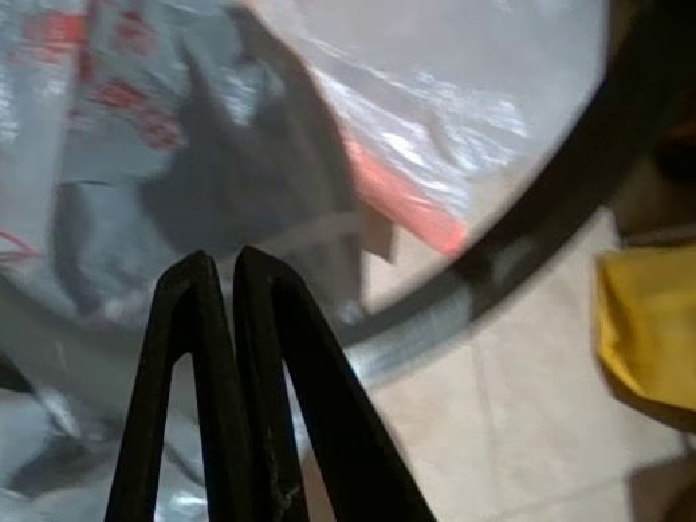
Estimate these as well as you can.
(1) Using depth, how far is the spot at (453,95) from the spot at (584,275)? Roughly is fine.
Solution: 29 cm
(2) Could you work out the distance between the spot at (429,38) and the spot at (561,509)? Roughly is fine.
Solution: 46 cm
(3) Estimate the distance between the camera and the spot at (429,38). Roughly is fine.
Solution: 78 cm
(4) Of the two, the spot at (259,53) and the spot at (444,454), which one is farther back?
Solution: the spot at (444,454)
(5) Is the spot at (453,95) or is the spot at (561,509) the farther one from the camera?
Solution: the spot at (561,509)
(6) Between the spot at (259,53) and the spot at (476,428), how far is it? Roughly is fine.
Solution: 52 cm
